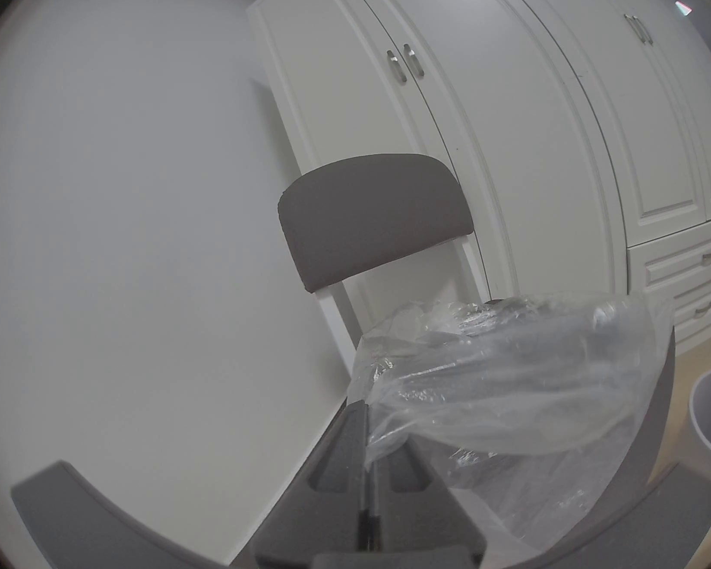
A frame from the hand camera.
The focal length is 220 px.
point 219,396 range from camera:
464 millimeters
camera-nearest of point 518,164 and point 227,414:
Point 518,164
estimated depth of point 273,489:
468 millimeters
point 542,115 z distance from camera:
330 millimeters
estimated depth of point 240,165:
681 millimeters
point 429,268 observed depth:
557 millimeters
